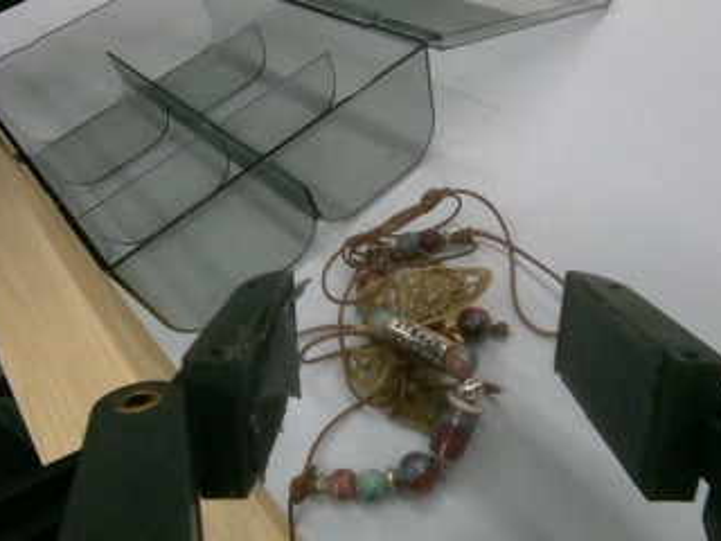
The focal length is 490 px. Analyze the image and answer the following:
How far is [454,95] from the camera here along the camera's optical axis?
0.702ft

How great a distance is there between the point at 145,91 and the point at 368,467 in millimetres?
193

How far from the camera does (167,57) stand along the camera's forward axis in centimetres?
28.1

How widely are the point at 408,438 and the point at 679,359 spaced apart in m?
0.08

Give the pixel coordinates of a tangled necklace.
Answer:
[413, 348]

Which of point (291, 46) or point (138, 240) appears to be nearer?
point (138, 240)

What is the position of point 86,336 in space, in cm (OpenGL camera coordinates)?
(-11.2, -2.7, -20.6)

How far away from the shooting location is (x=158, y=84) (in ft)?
0.75

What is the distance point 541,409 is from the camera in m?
0.13

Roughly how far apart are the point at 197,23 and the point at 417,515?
0.28 m

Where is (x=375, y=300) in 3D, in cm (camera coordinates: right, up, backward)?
(0.4, -0.9, -14.0)

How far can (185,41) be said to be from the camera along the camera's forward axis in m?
0.28

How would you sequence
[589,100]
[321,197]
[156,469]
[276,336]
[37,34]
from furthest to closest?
[37,34] > [589,100] > [321,197] > [276,336] > [156,469]

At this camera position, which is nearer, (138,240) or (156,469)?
(156,469)

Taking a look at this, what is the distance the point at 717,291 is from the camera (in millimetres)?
134

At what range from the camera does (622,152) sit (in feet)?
0.57

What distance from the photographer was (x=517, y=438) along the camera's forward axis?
0.12 metres

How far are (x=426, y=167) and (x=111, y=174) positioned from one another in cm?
14.9
